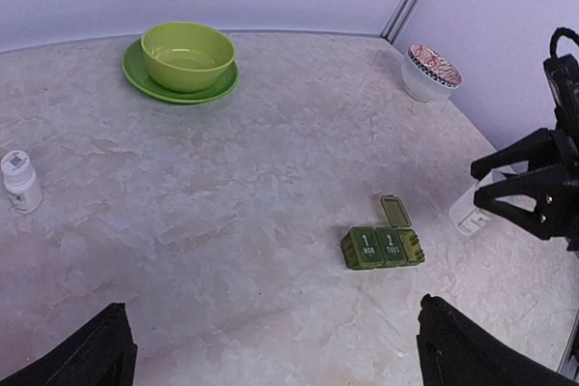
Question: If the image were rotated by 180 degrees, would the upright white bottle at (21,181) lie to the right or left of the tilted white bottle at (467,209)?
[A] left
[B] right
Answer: [B]

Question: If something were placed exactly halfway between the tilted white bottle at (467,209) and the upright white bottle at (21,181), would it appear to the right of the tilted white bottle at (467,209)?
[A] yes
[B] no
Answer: [B]

